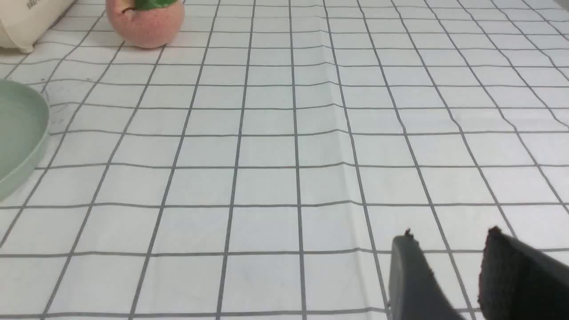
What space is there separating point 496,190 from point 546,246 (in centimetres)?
5.1

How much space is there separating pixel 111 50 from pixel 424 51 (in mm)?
341

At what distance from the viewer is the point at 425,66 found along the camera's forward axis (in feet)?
1.389

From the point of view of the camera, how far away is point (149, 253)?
24.9 centimetres

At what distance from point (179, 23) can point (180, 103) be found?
11.0cm

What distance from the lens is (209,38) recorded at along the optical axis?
0.464m

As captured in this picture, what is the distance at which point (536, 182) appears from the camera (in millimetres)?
300

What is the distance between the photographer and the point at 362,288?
23.3 centimetres

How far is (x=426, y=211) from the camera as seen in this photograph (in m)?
0.277

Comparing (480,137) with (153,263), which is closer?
(153,263)

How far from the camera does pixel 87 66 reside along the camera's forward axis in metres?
0.411

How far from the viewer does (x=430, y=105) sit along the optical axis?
1.218ft

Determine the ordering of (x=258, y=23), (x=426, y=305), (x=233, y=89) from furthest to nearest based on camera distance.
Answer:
(x=258, y=23) > (x=233, y=89) > (x=426, y=305)

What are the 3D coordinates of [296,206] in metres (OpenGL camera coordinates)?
(0.002, -0.027, -0.279)

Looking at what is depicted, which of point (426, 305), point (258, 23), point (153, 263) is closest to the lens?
point (426, 305)

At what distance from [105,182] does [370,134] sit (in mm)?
210

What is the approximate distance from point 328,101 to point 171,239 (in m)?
0.193

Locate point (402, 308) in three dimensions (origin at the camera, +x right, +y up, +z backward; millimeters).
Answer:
(22, -28, -81)

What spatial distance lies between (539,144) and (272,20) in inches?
12.91

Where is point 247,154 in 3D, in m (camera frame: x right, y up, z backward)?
(-0.036, 0.011, -0.318)

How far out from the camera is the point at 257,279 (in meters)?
0.237

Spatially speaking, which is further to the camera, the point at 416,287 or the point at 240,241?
the point at 240,241

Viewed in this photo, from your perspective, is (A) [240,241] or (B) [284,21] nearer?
(A) [240,241]
